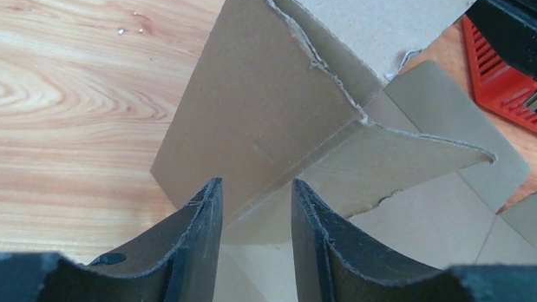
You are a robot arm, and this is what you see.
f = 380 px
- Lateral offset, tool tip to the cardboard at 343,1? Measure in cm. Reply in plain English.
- Lining my fingers up with the cardboard at 343,1 takes a sideways move of 3.1 centimetres right.
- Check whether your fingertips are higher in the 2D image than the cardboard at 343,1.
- No.
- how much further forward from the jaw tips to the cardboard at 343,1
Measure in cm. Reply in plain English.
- The remaining forward travel before the fingers are even with the cardboard at 343,1 is 4.1 centimetres.
